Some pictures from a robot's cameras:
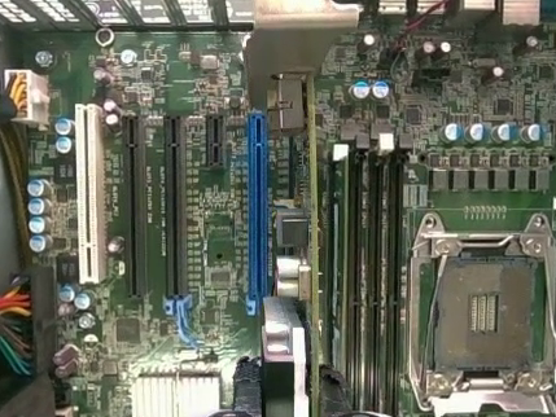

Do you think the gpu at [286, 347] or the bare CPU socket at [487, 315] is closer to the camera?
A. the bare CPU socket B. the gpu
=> B.
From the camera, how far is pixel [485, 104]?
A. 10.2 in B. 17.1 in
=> A.
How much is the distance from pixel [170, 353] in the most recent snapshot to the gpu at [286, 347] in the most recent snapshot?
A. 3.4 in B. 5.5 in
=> B.
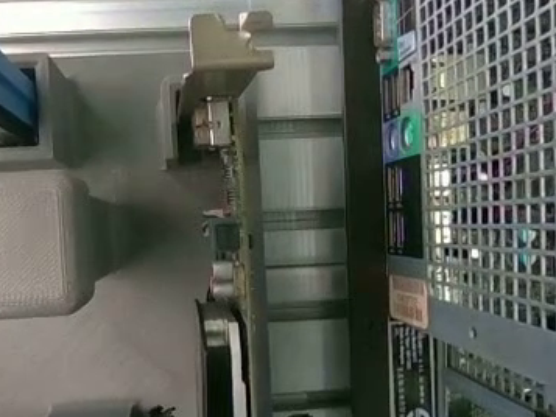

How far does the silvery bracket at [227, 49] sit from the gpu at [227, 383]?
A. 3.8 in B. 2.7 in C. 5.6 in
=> A.
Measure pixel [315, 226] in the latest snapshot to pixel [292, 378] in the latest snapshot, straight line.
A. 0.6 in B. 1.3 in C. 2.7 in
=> C.
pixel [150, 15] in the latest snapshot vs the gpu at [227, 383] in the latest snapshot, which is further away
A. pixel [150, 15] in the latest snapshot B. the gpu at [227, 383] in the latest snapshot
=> A.
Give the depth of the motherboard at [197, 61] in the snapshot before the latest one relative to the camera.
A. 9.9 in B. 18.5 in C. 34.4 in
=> A.
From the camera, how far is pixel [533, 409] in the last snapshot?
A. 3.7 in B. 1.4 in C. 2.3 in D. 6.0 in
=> D.
